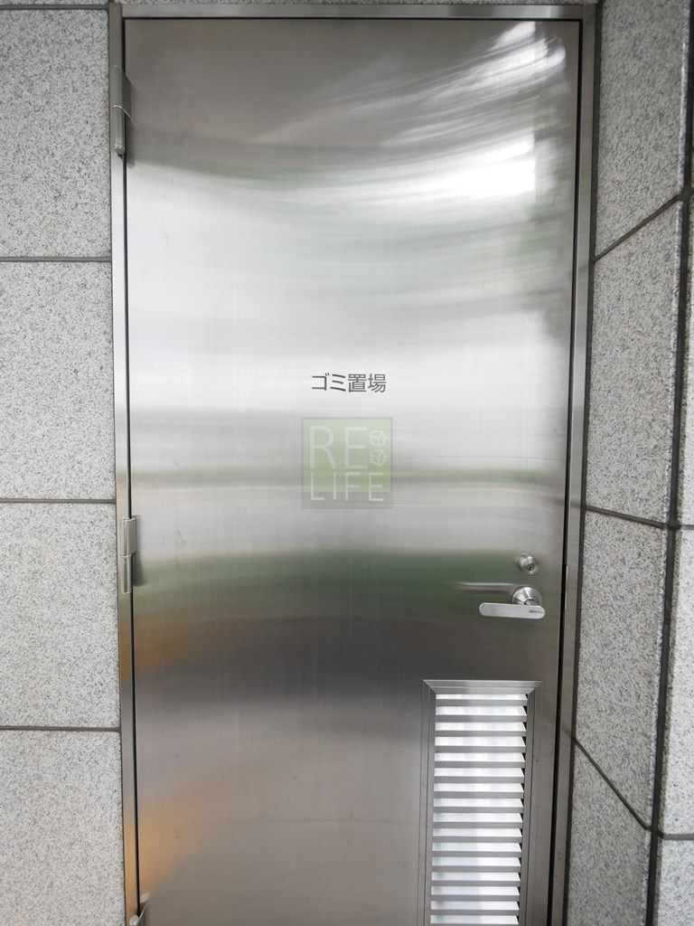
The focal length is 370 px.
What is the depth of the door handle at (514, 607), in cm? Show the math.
Edges: (459, 588), (539, 592)
True size ~ 14.8 cm
Apparent size = sqrt((539 - 459)**2 + (592 - 588)**2) = 80 px
Distance from the camera = focal length * true size / apparent size = 370 * 14.8 / 80 = 68.5 cm
